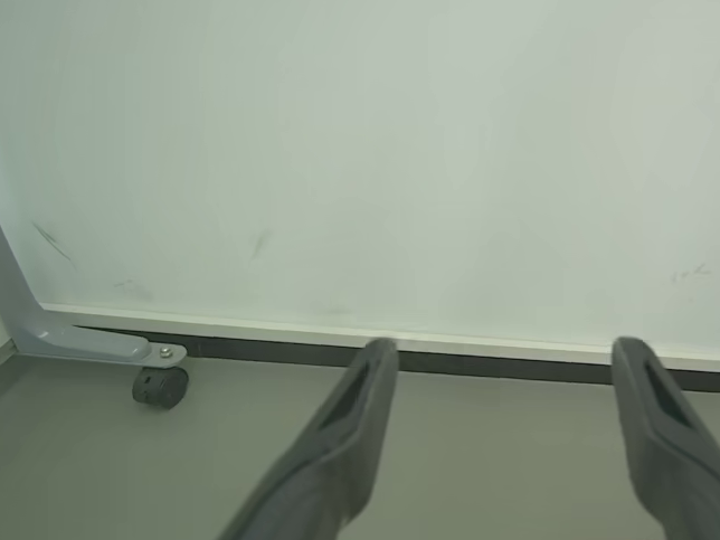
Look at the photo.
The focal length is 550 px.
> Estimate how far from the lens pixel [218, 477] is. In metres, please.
0.667 m
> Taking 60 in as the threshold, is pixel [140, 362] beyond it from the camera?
nope
